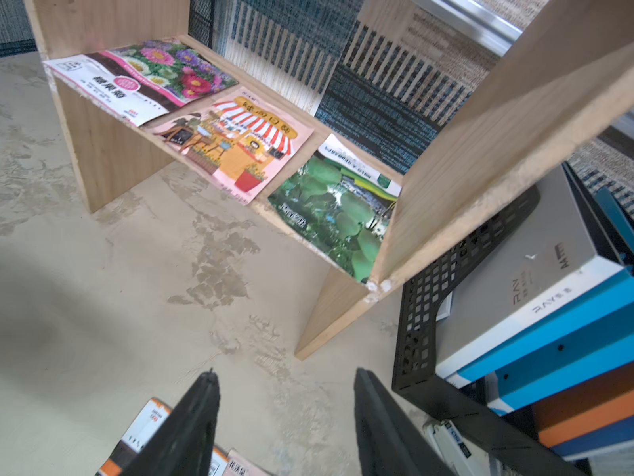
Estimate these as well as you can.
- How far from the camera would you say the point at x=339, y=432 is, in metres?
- ~0.376 metres.
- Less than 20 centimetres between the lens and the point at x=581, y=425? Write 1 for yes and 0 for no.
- 0
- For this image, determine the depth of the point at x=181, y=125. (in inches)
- ~10.1 inches.
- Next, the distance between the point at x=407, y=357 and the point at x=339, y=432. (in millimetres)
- ~160 millimetres.
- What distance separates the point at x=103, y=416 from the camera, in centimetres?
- ~26.6 centimetres.
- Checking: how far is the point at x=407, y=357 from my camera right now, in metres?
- ~0.461 metres.
